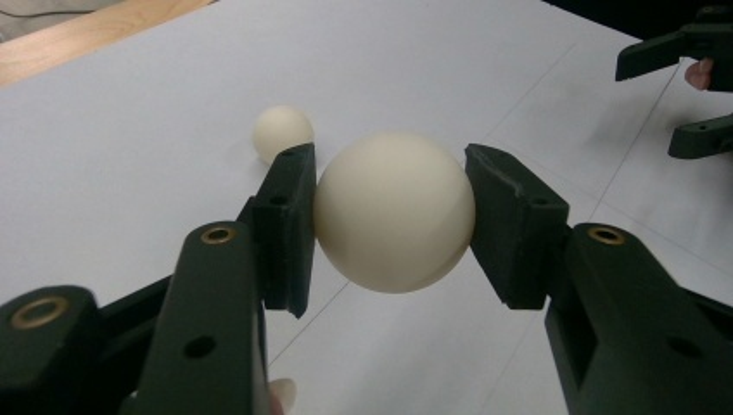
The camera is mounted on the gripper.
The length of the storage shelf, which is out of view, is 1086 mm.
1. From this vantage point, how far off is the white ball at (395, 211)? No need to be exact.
About 9 cm
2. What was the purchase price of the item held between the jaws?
The price cannot be determined from the photo.
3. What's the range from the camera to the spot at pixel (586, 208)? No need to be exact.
About 26 cm
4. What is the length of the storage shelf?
1086 mm
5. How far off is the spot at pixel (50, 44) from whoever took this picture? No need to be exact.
About 35 cm
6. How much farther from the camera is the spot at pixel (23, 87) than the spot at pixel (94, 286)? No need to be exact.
About 9 cm
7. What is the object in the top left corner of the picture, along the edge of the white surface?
It is a light brown strip that looks like wood.
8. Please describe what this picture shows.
A dark gripper holds a pale ball between its two jaws above a white surface, with another pale ball behind it and part of a second dark gripper at the upper right.
